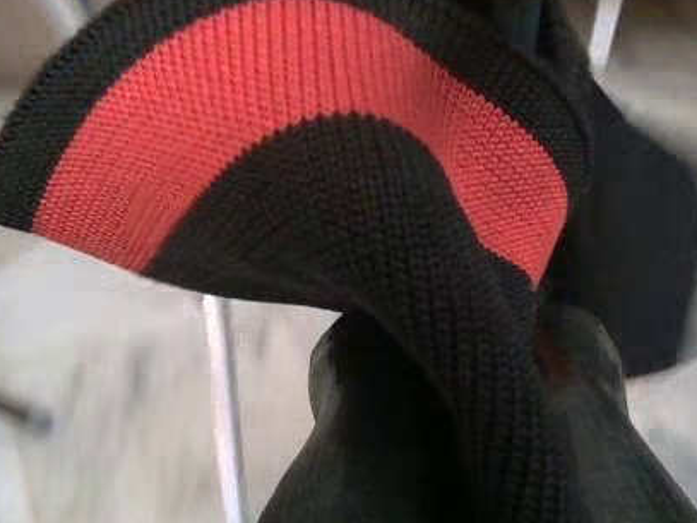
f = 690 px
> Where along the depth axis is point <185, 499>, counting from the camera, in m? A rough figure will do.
0.77 m.
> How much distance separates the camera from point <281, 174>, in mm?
68 mm.
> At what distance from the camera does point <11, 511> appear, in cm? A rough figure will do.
78 cm.
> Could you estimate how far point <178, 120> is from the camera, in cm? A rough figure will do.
7 cm.
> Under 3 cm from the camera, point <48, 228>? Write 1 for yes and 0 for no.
0
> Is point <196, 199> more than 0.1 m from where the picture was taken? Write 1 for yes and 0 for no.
0
